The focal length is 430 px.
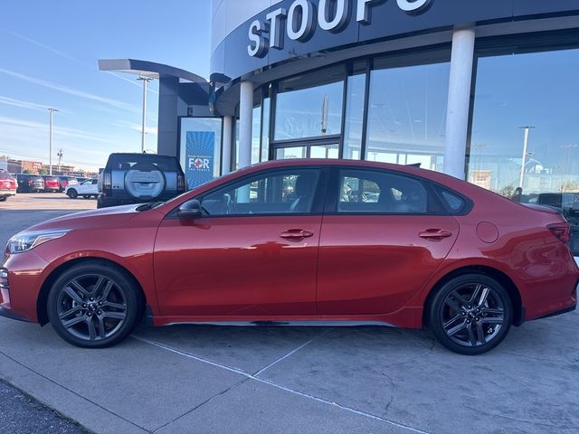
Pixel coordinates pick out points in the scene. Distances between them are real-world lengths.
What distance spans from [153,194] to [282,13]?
4637 mm

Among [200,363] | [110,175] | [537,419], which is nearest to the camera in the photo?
[537,419]

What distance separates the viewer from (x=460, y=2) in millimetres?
6531

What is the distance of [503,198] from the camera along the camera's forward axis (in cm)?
383

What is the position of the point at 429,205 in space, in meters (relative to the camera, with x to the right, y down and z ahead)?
(1.21, -0.10, 3.70)

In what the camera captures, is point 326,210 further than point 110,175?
No

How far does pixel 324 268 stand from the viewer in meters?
3.52

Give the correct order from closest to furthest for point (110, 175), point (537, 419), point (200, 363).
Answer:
point (537, 419) → point (200, 363) → point (110, 175)

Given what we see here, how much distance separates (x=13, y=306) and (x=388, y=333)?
132 inches

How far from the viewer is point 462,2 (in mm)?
6520

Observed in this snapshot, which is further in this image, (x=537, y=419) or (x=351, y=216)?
(x=351, y=216)

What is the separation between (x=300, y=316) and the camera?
11.8 ft

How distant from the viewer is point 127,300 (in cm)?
354

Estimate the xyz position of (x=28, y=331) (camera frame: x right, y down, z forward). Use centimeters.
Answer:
(-245, 107, 400)

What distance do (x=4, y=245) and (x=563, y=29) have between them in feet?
35.2

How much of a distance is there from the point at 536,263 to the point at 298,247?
2.04 metres

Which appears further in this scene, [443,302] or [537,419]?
[443,302]

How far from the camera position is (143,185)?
9.16 metres

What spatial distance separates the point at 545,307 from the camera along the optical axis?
370 centimetres

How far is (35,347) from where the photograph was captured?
3.64m

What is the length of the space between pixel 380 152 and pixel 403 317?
6.09 metres

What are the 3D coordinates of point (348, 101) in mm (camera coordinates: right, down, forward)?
(1334, -2598, 9602)

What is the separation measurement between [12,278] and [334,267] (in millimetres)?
2665
